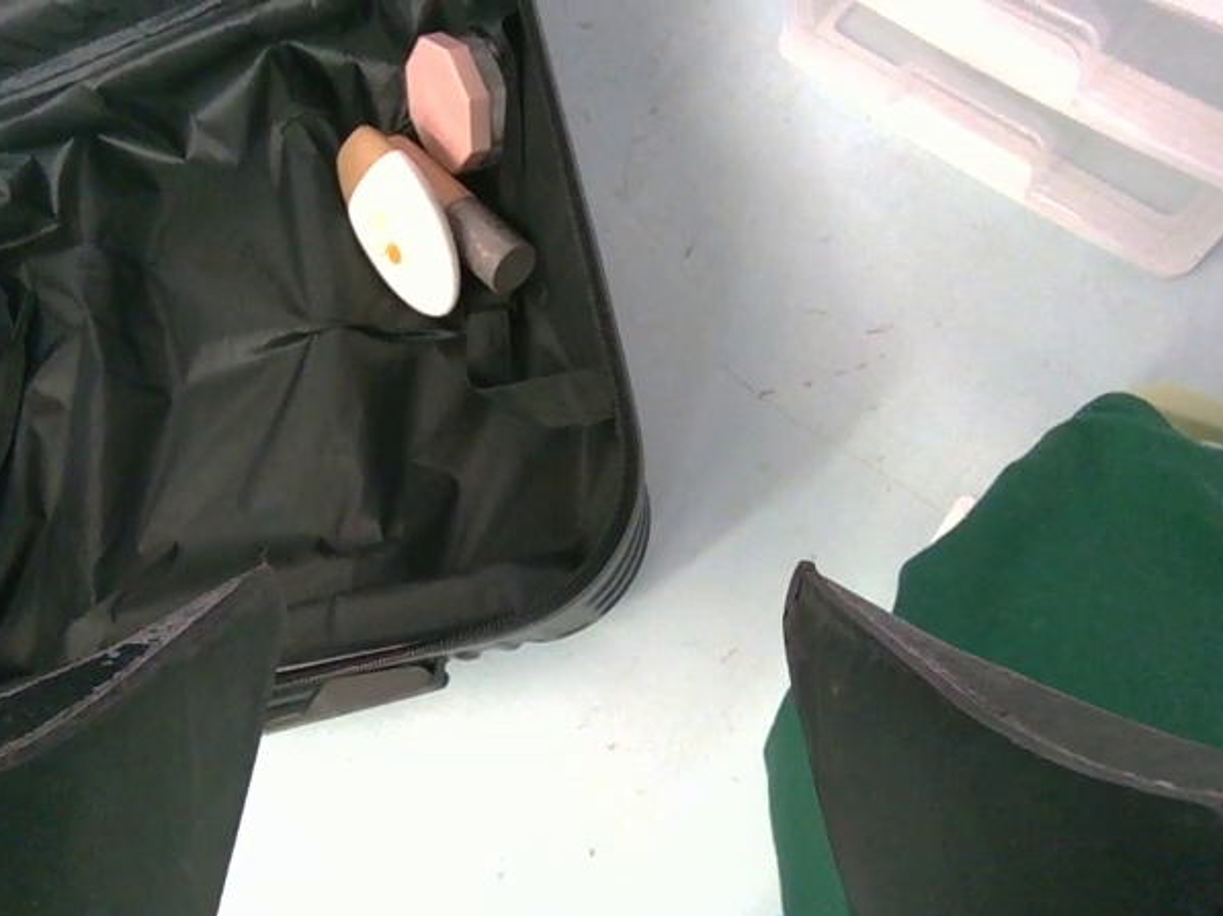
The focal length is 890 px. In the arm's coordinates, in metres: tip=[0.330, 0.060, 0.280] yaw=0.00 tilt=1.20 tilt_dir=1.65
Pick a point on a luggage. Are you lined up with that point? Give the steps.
Luggage: at (177, 369)
Going straight down, the gripper lands at: (662, 701)
Error right in the image ≈ -0.255 m
Error up in the image ≈ 0.180 m
Image right, in the arm's axes = (cos(yaw), sin(yaw)) = (cos(0.00), sin(0.00)) = (1.000, 0.000)
Image up, in the arm's axes = (-sin(yaw), cos(yaw)) = (0.000, 1.000)
Move = error right · image right + error up · image up = -0.255 · (1.000, 0.000) + 0.180 · (0.000, 1.000) = (-0.255, 0.180) m
Target = tip + move = (0.330, 0.060) + (-0.255, 0.180) = (0.075, 0.240) m
Distance to move = √((-0.255)² + 0.180²) = 0.312 m
Lined up (within 0.02 m)? 0.312 ≥ 0.02, so no
